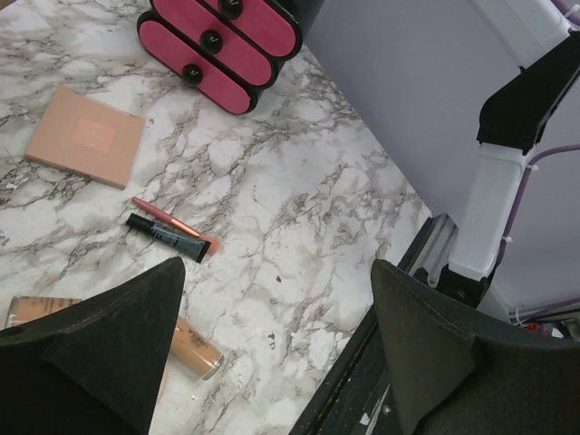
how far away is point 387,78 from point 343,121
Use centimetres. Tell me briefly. The distance from point 343,121 to point 387,78 is 13.4 centimetres.
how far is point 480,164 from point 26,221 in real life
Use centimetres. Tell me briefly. The Euclidean distance from point 26,221 to point 480,164 measures 52.2 centimetres.
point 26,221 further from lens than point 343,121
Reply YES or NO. NO.
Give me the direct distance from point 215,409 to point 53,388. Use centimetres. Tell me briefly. The estimated distance from point 53,388 to point 215,409 is 35.6 centimetres.
